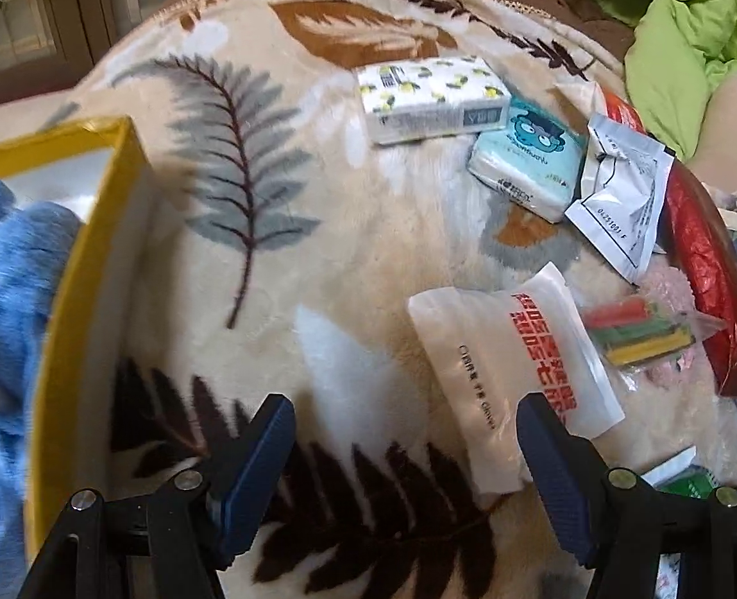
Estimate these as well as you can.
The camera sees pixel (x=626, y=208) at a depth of 15.0 cm.
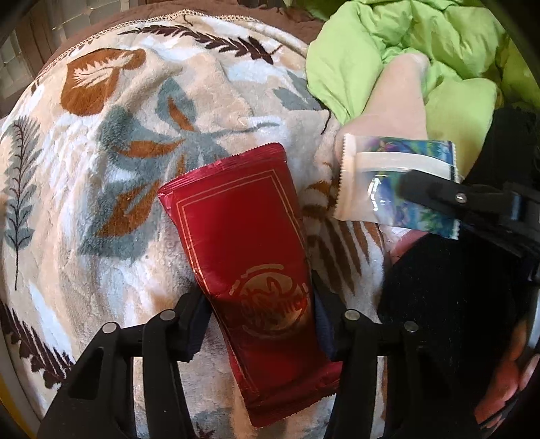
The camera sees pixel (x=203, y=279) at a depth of 9.8 cm.
